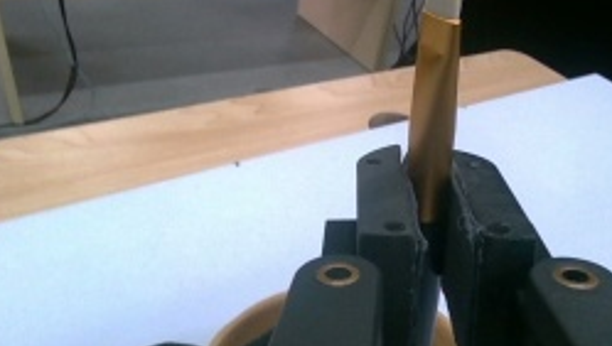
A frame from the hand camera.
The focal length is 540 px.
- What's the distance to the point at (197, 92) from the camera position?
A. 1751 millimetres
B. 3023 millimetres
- A
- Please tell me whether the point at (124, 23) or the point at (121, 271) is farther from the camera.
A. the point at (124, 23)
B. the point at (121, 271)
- A
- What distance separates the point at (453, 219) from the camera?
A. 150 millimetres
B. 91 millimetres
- B
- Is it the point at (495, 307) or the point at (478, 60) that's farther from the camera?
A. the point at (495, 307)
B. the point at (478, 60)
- B
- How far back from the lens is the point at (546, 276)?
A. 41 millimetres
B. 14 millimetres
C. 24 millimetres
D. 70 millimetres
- D
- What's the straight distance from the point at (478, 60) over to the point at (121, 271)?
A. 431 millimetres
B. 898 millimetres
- A
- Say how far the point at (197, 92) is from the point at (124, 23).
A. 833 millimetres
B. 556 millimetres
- B
